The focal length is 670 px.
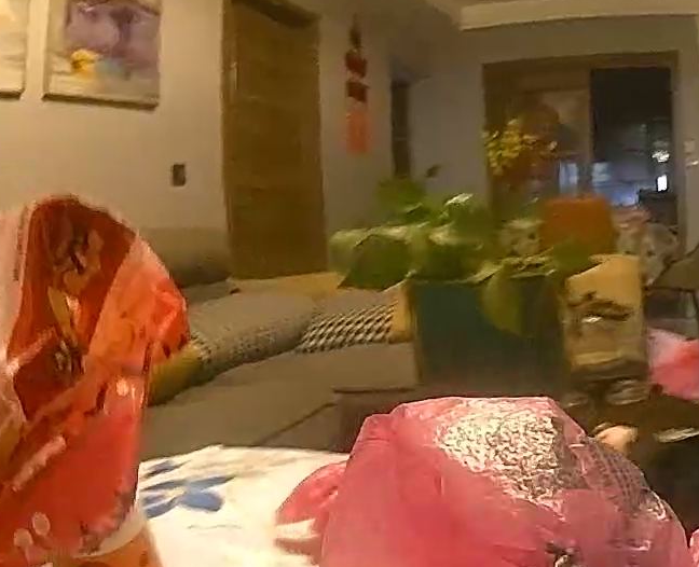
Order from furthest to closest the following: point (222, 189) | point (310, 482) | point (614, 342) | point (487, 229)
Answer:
1. point (222, 189)
2. point (614, 342)
3. point (487, 229)
4. point (310, 482)

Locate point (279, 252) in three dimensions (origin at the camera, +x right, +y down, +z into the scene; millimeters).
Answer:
(-376, -171, 3584)

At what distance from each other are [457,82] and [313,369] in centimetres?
386.3

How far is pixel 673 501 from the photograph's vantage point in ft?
0.965

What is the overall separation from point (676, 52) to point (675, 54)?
0.021 metres

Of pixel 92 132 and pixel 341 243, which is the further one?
pixel 92 132

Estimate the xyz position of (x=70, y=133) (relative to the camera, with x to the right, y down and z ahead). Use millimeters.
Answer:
(-1037, -578, 2255)

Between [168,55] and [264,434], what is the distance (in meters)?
1.923

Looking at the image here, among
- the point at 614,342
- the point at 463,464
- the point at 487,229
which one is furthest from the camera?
the point at 614,342

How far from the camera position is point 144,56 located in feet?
8.415

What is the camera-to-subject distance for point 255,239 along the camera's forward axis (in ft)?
11.058

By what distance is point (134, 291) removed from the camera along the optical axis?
0.755 ft

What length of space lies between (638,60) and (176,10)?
137.83 inches

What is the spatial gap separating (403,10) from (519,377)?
4.390 m

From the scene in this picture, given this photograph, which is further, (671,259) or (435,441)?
(671,259)

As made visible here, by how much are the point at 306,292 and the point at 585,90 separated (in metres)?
3.289

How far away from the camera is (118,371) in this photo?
8.68 inches

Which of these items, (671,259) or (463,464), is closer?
(463,464)

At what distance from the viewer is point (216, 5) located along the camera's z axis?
2.992m

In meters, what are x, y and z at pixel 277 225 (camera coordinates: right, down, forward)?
(-0.391, -0.313, 3.576)

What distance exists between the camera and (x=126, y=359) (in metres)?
0.223

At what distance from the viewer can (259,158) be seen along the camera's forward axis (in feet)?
11.231

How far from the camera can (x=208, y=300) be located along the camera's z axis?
2.523 metres
